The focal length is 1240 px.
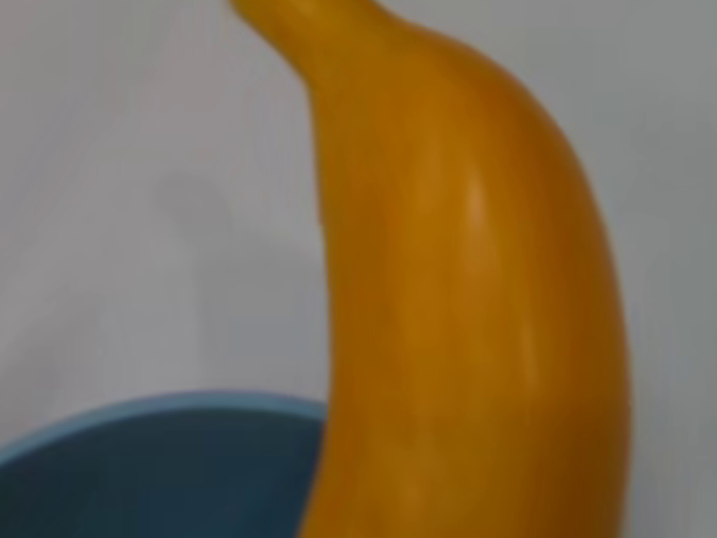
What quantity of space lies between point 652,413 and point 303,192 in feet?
0.316

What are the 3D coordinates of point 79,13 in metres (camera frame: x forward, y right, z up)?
(0.338, -0.076, 0.070)

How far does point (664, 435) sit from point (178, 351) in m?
0.109

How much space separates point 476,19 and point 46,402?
0.453ft

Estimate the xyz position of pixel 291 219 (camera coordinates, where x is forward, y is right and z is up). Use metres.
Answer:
(0.295, -0.016, 0.012)

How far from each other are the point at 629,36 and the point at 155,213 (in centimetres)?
12.2

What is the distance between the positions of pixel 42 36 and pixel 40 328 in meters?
0.087

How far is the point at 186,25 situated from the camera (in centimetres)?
32.8

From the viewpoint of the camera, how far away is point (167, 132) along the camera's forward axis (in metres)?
0.314

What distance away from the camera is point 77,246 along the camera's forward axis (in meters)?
0.306

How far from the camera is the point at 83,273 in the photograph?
0.992 ft

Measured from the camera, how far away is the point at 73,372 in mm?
291

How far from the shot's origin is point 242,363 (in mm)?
282

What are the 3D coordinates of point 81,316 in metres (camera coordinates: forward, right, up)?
(0.297, -0.065, -0.011)

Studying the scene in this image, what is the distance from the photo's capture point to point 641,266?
27.1 cm

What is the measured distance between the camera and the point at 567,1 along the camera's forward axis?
0.304m

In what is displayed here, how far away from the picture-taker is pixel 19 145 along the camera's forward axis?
32.3 centimetres

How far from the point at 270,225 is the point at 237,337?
2.9cm
